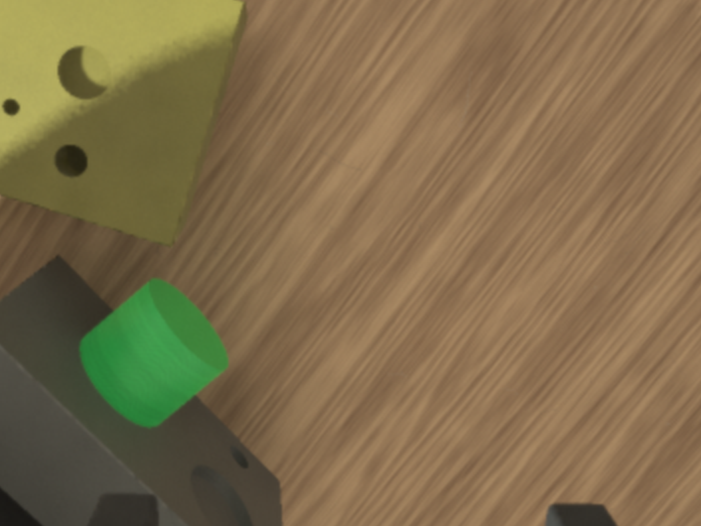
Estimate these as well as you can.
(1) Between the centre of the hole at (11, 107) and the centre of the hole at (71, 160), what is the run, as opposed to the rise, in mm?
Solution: 19 millimeters
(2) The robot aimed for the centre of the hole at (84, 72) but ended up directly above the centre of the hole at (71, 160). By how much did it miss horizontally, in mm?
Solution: 22 millimeters
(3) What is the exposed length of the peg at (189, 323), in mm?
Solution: 25 millimeters
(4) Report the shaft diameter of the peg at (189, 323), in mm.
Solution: 32 millimeters
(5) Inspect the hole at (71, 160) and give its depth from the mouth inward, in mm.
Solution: 11 millimeters
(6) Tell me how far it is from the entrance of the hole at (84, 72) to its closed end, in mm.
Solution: 4 millimeters
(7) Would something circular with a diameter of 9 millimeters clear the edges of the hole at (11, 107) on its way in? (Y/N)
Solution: N
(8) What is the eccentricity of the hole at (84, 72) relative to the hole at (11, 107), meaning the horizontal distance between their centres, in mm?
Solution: 20 millimeters
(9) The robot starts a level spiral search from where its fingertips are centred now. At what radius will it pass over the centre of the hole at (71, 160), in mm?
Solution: 85 millimeters
